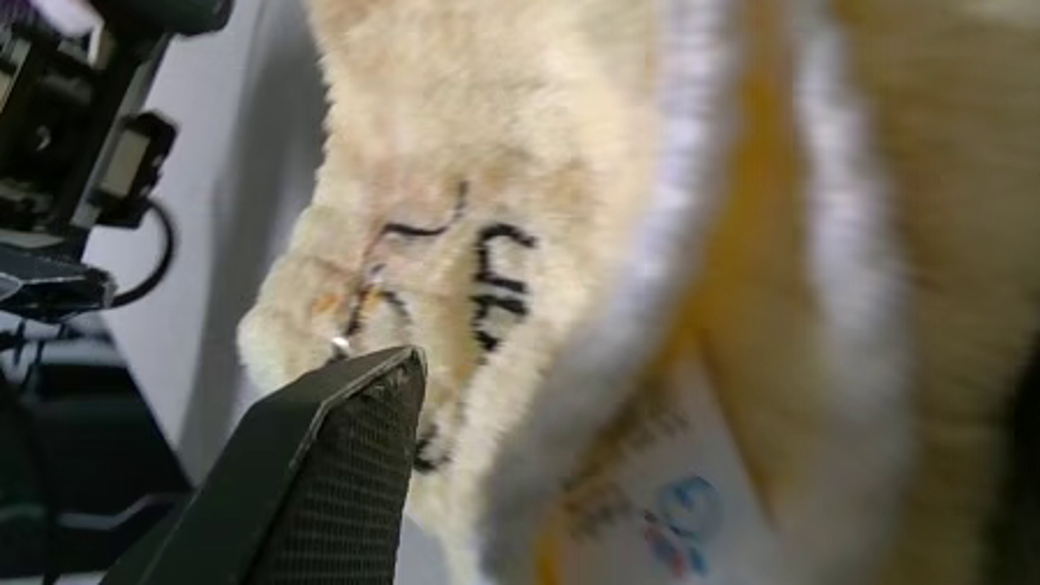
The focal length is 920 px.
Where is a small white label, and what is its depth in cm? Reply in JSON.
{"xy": [662, 516], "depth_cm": 8.8}
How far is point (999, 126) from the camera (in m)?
0.08
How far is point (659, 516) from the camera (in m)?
0.09
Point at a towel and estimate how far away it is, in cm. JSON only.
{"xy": [740, 417], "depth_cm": 8.6}
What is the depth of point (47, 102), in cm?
25.1
